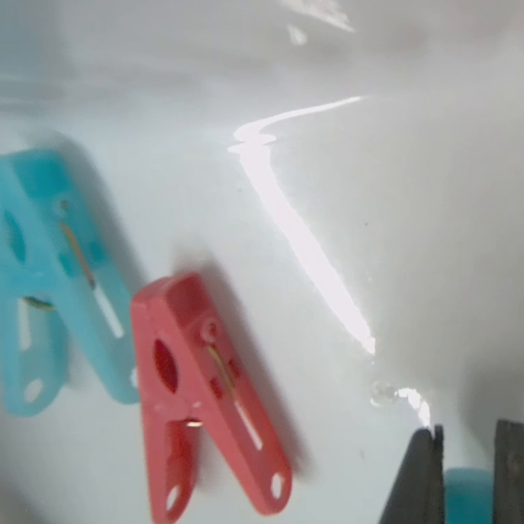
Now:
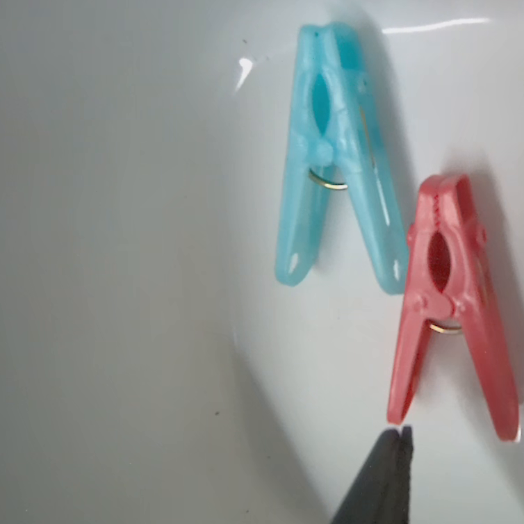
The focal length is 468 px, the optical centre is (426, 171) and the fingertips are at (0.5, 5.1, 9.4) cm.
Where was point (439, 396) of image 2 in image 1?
[221, 482]
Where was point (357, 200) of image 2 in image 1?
[73, 322]
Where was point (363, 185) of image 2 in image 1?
[79, 305]
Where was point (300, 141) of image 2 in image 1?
[3, 274]
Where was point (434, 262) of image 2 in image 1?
[161, 366]
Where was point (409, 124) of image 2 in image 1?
[131, 229]
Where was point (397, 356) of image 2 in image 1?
[149, 462]
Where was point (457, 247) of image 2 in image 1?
[180, 349]
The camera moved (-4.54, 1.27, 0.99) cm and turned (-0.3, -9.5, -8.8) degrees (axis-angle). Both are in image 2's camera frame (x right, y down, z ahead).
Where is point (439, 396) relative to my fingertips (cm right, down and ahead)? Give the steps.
In image 1: (221, 482)
Lens distortion: small
With the camera's turn undone = (221, 482) rotated by (0.3, 9.5, 8.8) degrees = (267, 432)
Parallax in x = 267 − 439 = -172 px
Pixels from centre = 267 − 426 = -159 px
Depth = (focal length × move right − pixels from centre × move ahead) ÷ parallax = (468 × (-4.54) − (-159) × 0.99) ÷ (-172) = (-2124.72 − (-157.41)) ÷ (-172) = -1967.31 ÷ (-172) = 11.4 cm
Right of the camera ≈ 0.3 cm
Down from the camera ≈ 5.1 cm
Offset = (right, down, depth) − fingertips = (0.3, 5.1, 11.4) − (0.5, 5.1, 9.4) = (-0.2, 0.0, 2.0) cm
Would the fingertips close on that exact spot? no
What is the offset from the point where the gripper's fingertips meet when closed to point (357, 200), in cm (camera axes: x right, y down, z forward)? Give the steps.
In image 1: (73, 322)
Lens distortion: small
With the camera's turn undone = (73, 322) rotated by (0.3, 9.5, 8.8) degrees = (166, 260)
Parallax in x = 166 − 357 = -191 px
Pixels from centre = 166 − 426 = -260 px
Depth = (focal length × move right − pixels from centre × move ahead) ÷ parallax = (468 × (-4.54) − (-260) × 0.99) ÷ (-191) = (-2124.72 − (-257.4)) ÷ (-191) = -1867.32 ÷ (-191) = 9.8 cm
Right of the camera = (x − centre x) × depth ÷ focal length = (357 − 426) × 9.8 ÷ 468 = -1.4 cm
Down from the camera = (y − centre y) × depth ÷ focal length = (200 − 171) × 9.8 ÷ 468 = 0.6 cm
Offset = (right, down, depth) − fingertips = (-1.4, 0.6, 9.8) − (0.5, 5.1, 9.4) = (-1.9, -4.5, 0.4) cm
Would the fingertips close on that exact spot? no
